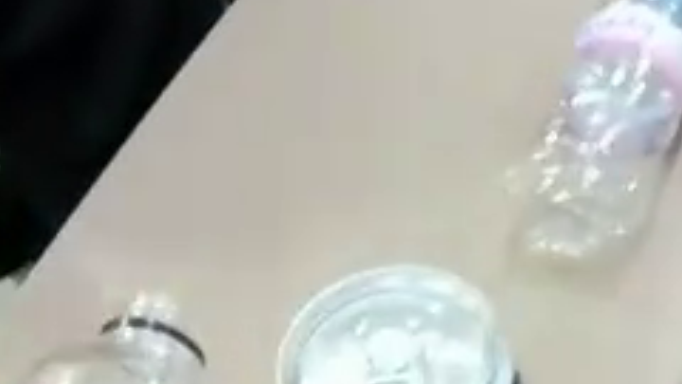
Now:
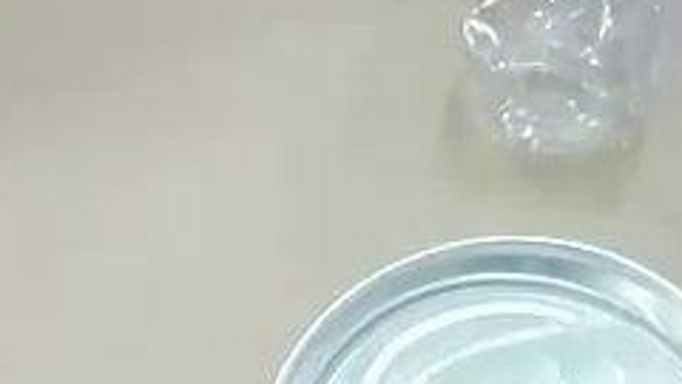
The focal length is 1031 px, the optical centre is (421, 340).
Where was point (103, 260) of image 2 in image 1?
[275, 308]
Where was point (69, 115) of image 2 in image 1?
[266, 216]
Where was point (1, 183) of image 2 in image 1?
[216, 255]
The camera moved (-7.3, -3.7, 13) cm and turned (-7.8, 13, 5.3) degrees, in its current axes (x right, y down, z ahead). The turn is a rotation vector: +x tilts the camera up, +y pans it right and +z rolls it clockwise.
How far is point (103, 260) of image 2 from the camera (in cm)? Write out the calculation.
Match in image 1: (275, 308)
Lens distortion: too large to triangulate
Estimated depth ≈ 25.9 cm
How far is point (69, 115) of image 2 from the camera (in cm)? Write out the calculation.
Match in image 1: (266, 216)
Lens distortion: too large to triangulate
Estimated depth ≈ 28.2 cm
